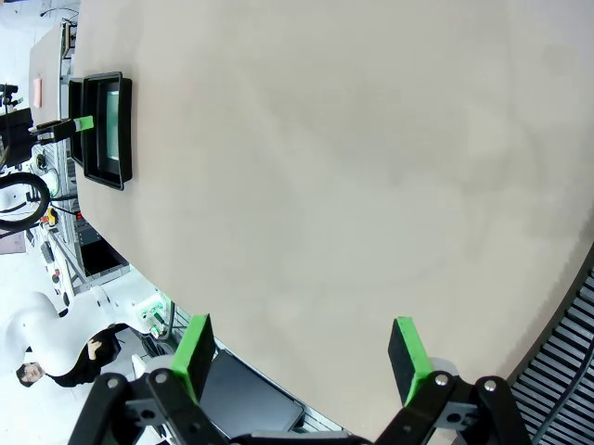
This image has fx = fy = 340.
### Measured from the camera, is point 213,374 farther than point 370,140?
Yes.

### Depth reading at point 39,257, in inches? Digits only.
103.4

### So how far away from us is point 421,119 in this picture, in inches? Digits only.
8.4

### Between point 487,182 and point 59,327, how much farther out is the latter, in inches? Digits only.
16.5

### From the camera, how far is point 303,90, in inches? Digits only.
10.3

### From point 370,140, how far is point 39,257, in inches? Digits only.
141.6

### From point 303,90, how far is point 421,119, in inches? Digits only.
4.0

